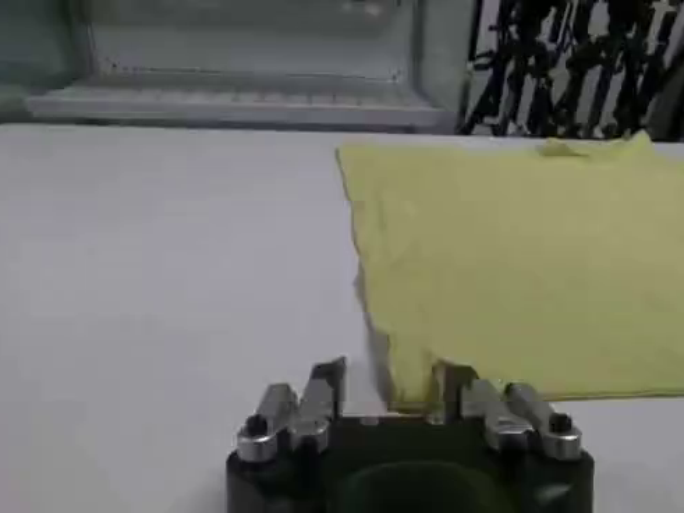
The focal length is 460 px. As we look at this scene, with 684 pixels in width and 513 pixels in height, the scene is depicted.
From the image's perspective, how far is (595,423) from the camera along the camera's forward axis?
20.9cm

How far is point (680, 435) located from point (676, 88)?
1.547 metres

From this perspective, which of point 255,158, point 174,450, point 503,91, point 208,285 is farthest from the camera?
point 503,91

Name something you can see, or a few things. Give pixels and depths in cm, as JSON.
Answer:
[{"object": "shirt", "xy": [574, 264], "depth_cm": 33.3}]

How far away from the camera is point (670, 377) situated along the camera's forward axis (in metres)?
0.233

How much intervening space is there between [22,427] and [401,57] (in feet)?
4.422

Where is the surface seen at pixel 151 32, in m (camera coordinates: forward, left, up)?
(1.274, 0.516, 0.606)

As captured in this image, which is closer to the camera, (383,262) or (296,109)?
(383,262)

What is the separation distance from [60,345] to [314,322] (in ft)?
0.443

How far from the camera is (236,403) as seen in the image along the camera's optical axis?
8.56 inches

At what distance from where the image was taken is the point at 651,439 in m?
0.200

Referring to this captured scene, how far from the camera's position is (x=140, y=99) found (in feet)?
3.397

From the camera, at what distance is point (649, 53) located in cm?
135.6

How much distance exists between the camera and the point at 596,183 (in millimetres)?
497

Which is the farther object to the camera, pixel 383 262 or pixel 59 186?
pixel 59 186

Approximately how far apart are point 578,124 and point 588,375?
4.047 ft

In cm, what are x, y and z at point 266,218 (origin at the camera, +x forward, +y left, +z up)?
(39.3, 6.3, 3.2)

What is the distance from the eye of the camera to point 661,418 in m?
0.211
